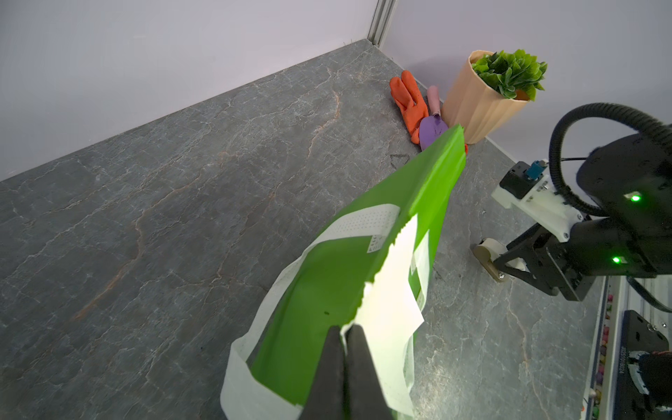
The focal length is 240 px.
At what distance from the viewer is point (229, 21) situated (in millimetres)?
365

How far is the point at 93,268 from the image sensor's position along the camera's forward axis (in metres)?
0.263

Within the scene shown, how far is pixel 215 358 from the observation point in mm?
253

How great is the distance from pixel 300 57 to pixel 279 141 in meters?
0.225

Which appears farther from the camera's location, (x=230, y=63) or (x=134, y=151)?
(x=230, y=63)

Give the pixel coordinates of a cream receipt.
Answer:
(393, 301)

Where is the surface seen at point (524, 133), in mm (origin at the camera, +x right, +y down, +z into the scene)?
(412, -152, 522)

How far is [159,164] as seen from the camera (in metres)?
0.335

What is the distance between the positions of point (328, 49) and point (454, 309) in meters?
0.564

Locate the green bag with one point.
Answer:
(312,290)

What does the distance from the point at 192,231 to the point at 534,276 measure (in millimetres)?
419

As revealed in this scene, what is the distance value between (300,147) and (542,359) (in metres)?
0.472

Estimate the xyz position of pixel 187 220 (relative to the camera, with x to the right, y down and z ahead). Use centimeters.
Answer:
(-19.9, 1.7, 31.0)

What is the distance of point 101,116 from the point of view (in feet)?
1.045

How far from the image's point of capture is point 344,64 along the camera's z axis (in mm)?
545

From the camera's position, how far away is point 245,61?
0.420 m

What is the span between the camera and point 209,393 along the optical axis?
0.785 ft

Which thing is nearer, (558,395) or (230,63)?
(558,395)

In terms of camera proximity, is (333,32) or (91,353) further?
(333,32)
